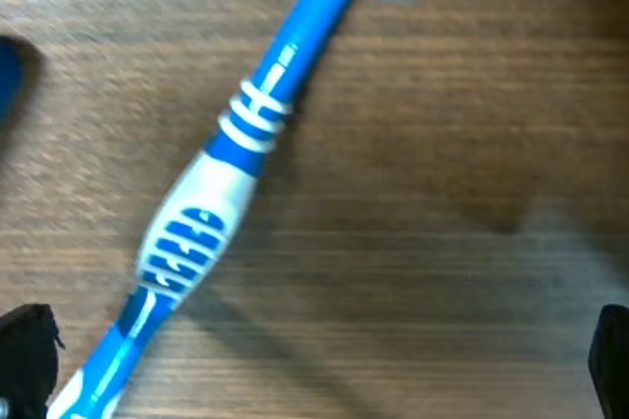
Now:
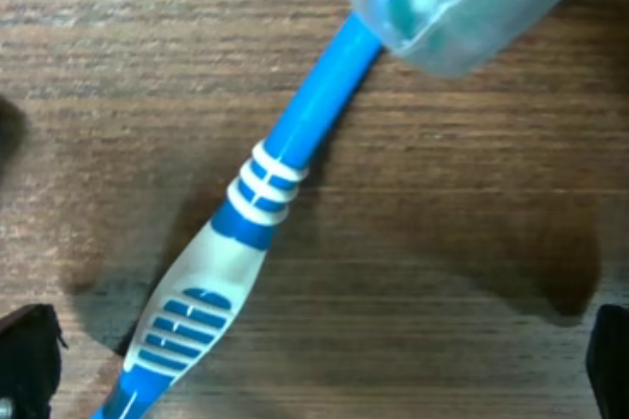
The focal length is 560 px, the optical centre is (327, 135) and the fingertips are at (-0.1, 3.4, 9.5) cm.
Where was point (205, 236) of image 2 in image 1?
[201, 160]
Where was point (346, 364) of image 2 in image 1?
[332, 299]
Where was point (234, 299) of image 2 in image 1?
[227, 220]
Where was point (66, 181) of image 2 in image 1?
[81, 120]
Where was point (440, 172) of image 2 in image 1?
[409, 111]
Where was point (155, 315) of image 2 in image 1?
[157, 235]
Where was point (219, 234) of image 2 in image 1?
[213, 159]
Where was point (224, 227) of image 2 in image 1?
[218, 153]
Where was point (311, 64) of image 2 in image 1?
[292, 7]
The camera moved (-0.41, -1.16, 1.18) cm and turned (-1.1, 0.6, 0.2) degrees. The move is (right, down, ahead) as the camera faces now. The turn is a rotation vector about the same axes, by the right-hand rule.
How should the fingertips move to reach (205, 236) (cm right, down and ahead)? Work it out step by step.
Same point in image 1: (201, 160)
Lens distortion: small
Without the rotation = (201, 160) rotated by (1.1, -0.6, -0.2) degrees = (195, 150)
Shift in y = 150 - 236 = -86 px
Pixels from centre = 150 - 135 = 15 px
Depth = (focal length · move down - pixels from centre · move ahead) / shift = (560 · (-1.16) - 15 · 1.18) / (-86) = (-649.6 - 17.7) / (-86) = -667.3 / (-86) = 7.8 cm
Right of the camera = (x - centre x) · depth / focal length = (205 - 327) · 7.8 / 560 = -1.7 cm
Down from the camera = (y - centre y) · depth / focal length = (236 - 135) · 7.8 / 560 = 1.4 cm
From the fingertips = (right, down, depth) - fingertips = (-1.7, 1.4, 7.8) - (-0.1, 3.4, 9.5) = (-1.6, -2.0, -1.7) cm
Between the fingers? no
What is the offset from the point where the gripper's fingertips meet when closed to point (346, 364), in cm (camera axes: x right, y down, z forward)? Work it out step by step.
Same point in image 1: (332, 299)
Lens distortion: small
Without the rotation = (332, 299) rotated by (1.1, -0.6, -0.2) degrees = (327, 287)
Shift in y = 287 - 364 = -77 px
Pixels from centre = 287 - 135 = 152 px
Depth = (focal length · move down - pixels from centre · move ahead) / shift = (560 · (-1.16) - 152 · 1.18) / (-77) = (-649.6 - 179.36) / (-77) = -828.96 / (-77) = 10.8 cm
Right of the camera = (x - centre x) · depth / focal length = (346 - 327) · 10.8 / 560 = 0.4 cm
Down from the camera = (y - centre y) · depth / focal length = (364 - 135) · 10.8 / 560 = 4.4 cm
From the fingertips = (right, down, depth) - fingertips = (0.4, 4.4, 10.8) - (-0.1, 3.4, 9.5) = (0.5, 1.0, 1.3) cm
Between the fingers? maybe
